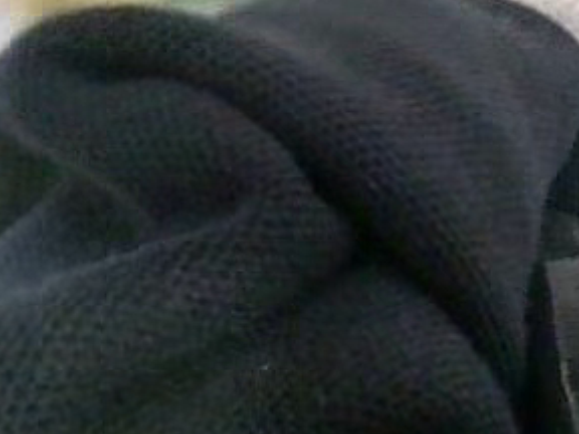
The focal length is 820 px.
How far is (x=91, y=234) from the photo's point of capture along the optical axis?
0.221 ft

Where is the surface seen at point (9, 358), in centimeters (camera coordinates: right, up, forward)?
(-1.9, -0.9, 5.9)

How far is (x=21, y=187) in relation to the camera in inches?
2.93

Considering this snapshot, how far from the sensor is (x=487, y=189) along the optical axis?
0.063 meters

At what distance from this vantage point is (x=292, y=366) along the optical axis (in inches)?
2.28

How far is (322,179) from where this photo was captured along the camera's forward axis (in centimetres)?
6.0

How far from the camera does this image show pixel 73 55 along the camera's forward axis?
6.7cm

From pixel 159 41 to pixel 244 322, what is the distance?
0.074ft

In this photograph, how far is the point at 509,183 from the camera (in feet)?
0.217

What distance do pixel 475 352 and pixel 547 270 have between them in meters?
0.013

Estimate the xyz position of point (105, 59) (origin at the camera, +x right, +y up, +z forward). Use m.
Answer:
(-0.014, 0.013, 0.066)

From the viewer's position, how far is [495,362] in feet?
0.199

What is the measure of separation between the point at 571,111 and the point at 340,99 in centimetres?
4.3

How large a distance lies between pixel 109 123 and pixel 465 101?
0.094 ft

